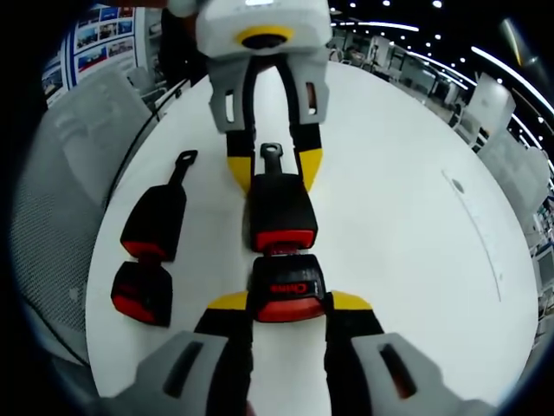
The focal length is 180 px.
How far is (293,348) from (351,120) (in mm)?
382

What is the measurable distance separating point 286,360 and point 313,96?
198mm

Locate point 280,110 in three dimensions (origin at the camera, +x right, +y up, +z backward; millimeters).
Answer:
(-5, 198, -315)

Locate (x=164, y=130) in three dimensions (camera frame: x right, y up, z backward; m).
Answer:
(-0.216, 0.152, -0.262)

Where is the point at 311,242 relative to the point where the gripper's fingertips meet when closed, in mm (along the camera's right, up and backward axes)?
(19, 39, -16)

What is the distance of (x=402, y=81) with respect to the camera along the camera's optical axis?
3.023 meters

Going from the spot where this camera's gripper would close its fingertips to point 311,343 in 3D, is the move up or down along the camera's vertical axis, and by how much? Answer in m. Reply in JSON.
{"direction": "down", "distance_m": 0.035}

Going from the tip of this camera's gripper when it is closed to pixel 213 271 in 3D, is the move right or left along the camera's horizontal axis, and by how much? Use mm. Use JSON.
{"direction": "left", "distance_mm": 60}

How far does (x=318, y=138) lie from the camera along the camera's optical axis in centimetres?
14.0

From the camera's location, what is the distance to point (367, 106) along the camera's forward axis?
0.409 metres

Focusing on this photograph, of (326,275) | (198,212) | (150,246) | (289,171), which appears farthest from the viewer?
(289,171)

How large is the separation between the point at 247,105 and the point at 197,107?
11.42 inches

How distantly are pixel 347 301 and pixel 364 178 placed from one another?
0.172m

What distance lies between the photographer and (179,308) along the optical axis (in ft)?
0.377

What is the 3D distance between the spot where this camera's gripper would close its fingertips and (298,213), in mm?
64

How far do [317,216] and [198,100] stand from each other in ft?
1.322

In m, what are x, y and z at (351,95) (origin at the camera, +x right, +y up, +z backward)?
(0.212, 0.358, -0.448)

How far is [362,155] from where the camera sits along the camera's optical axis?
0.813 feet

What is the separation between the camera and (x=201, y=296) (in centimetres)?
12.3

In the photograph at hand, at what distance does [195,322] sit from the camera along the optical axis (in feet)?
0.363

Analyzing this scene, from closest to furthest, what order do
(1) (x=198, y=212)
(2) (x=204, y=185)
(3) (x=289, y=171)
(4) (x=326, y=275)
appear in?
(4) (x=326, y=275) < (1) (x=198, y=212) < (2) (x=204, y=185) < (3) (x=289, y=171)

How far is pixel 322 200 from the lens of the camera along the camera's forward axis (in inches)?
7.46

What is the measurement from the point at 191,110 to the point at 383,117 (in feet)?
1.515

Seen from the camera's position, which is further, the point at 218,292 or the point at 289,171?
the point at 289,171

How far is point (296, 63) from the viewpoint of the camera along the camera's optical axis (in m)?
0.099

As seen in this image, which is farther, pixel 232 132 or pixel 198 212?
pixel 198 212

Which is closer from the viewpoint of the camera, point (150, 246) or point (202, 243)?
point (150, 246)
